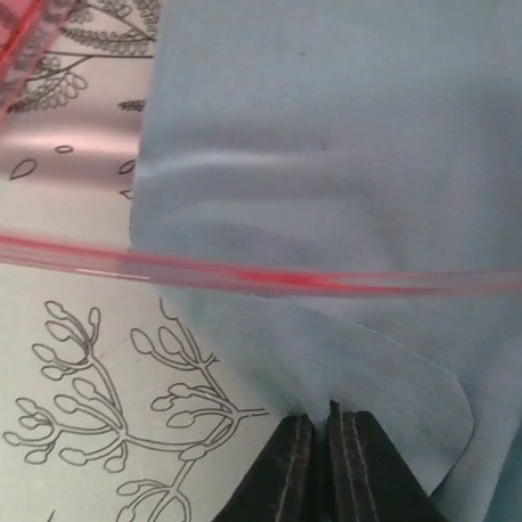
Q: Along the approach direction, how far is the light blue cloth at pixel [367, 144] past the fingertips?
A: 0.021 metres from the fingertips.
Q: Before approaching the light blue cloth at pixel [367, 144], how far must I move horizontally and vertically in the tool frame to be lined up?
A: Shift 0.006 metres to the right and 0.053 metres up.
